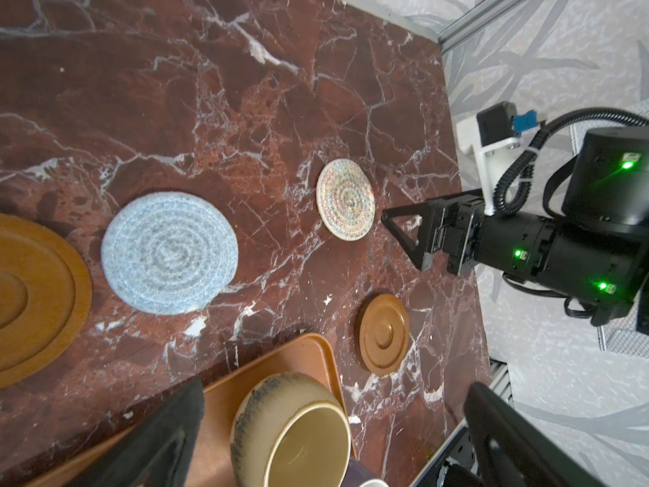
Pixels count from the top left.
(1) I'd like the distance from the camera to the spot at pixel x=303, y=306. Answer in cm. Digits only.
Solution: 33.6
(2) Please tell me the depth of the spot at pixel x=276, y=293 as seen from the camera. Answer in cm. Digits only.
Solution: 31.6
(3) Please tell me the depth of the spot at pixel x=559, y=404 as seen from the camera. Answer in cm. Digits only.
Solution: 58.5
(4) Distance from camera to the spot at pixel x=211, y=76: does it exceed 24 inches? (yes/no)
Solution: No.
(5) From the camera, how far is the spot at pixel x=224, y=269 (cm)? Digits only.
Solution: 27.8
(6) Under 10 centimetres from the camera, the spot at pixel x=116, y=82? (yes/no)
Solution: No.
